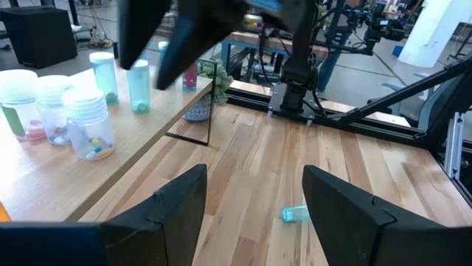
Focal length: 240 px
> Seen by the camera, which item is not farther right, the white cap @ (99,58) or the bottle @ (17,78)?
the bottle
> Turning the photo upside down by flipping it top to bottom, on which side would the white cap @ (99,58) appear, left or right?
left
